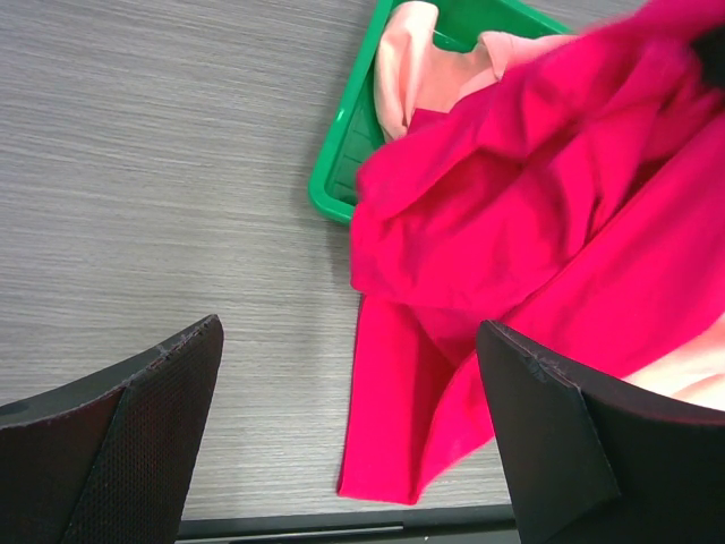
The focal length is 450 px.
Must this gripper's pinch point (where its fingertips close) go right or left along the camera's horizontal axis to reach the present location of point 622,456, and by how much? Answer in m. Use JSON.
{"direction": "right", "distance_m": 0.045}

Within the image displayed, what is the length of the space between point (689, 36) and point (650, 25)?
0.02 m

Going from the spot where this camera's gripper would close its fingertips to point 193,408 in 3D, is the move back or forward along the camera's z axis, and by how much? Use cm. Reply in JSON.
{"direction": "back", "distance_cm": 2.8}

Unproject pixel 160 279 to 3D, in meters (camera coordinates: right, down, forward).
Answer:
(-0.153, 0.004, 0.334)

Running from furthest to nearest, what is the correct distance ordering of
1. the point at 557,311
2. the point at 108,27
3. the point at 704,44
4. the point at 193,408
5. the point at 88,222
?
the point at 108,27, the point at 88,222, the point at 557,311, the point at 704,44, the point at 193,408

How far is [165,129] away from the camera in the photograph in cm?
35.1

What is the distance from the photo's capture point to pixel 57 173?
0.33m

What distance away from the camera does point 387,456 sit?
0.35 meters

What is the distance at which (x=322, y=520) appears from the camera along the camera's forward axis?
1.113ft

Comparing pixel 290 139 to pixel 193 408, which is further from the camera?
pixel 290 139

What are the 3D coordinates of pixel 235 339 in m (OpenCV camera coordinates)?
(-0.099, 0.050, 0.341)

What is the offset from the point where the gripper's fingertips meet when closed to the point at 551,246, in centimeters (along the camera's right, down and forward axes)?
(10.8, -3.4, 9.8)

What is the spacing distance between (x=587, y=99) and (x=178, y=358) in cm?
22.2

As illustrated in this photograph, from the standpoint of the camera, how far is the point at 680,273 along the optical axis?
0.23 metres

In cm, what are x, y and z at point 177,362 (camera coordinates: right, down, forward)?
(-4.7, 2.2, 11.1)

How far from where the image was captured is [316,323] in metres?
0.36

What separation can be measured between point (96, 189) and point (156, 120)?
0.07 metres

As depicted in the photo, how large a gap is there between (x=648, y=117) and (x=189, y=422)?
0.24m

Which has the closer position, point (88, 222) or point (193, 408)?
point (193, 408)

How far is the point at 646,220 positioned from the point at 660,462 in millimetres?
208

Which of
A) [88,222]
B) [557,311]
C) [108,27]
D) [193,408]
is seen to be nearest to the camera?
[193,408]

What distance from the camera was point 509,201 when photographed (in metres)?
0.26

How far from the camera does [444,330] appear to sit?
29.7 cm

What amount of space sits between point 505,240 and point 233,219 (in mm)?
211

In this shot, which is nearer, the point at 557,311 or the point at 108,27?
the point at 557,311

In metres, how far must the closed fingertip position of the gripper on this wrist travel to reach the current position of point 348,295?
0.22

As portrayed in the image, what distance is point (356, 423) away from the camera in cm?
35.3
